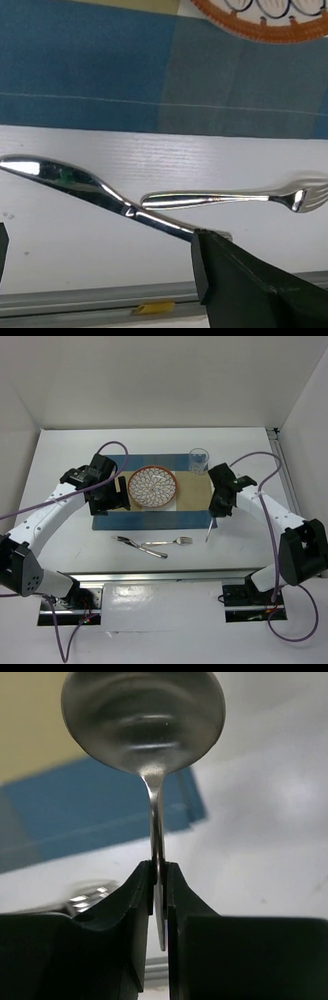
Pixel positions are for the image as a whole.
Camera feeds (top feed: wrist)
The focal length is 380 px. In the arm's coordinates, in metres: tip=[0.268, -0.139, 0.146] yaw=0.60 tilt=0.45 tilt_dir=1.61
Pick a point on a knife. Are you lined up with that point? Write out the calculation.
Knife: pixel (84, 188)
Where the gripper would land: (56, 127)
Offset right in the picture ≈ 0.018 m
Offset up in the picture ≈ -0.051 m
Picture right, in the arm's axes = (cos(yaw), sin(yaw)) = (cos(0.60), sin(0.60)) = (0.825, 0.565)
Picture up, in the arm's axes = (-sin(yaw), cos(yaw)) = (-0.565, 0.825)
Move = offset right · picture right + offset up · picture up = 0.018 · (0.825, 0.565) + (-0.051) · (-0.565, 0.825) = (0.044, -0.032) m
New position = tip + move = (0.268, -0.139) + (0.044, -0.032) = (0.312, -0.171) m
Distance to move = √(0.044² + (-0.032)²) = 0.054 m
Lined up (within 0.02 m)? 0.054 ≥ 0.02, so no
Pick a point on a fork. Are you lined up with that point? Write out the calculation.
Fork: pixel (237, 197)
Where the gripper would land: (56, 127)
Offset right in the picture ≈ 0.155 m
Offset up in the picture ≈ -0.077 m
Picture right, in the arm's axes = (cos(yaw), sin(yaw)) = (cos(0.60), sin(0.60)) = (0.825, 0.565)
Picture up, in the arm's axes = (-sin(yaw), cos(yaw)) = (-0.565, 0.825)
Move = offset right · picture right + offset up · picture up = 0.155 · (0.825, 0.565) + (-0.077) · (-0.565, 0.825) = (0.171, 0.024) m
New position = tip + move = (0.268, -0.139) + (0.171, 0.024) = (0.439, -0.115) m
Distance to move = √(0.171² + 0.024²) = 0.173 m
Lined up (within 0.02 m)? 0.173 ≥ 0.02, so no
